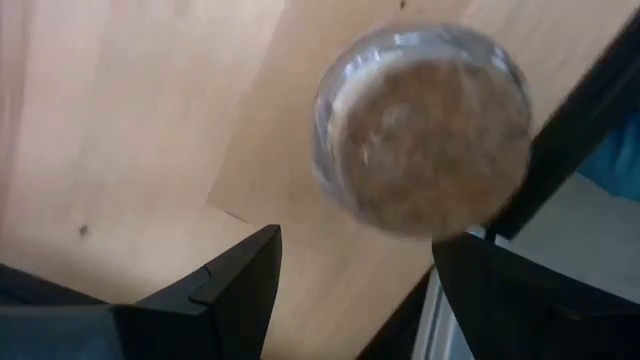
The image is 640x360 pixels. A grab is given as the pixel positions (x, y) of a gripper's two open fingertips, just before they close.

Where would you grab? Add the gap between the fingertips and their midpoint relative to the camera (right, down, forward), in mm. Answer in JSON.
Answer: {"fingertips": [[300, 181], [519, 14]], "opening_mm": 63, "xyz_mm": [18, -18, 78]}

